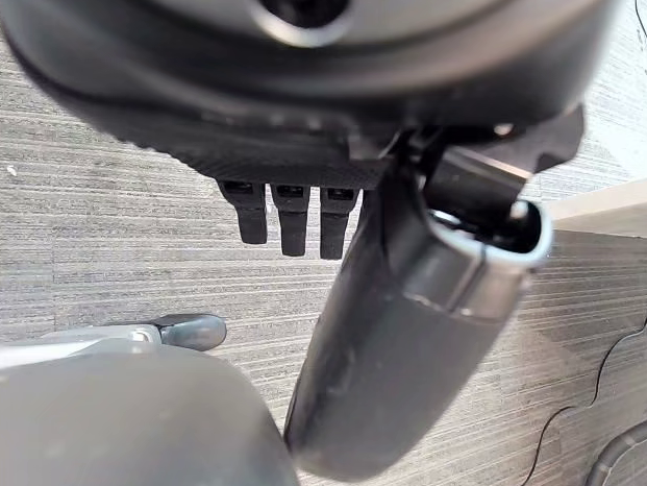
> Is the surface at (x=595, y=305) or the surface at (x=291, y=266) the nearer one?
The surface at (x=291, y=266)
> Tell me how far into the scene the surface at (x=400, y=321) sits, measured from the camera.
7.3 centimetres
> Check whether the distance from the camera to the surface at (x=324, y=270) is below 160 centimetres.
Yes
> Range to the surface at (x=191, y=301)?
58.1 centimetres
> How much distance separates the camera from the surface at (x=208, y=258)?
60.4 centimetres
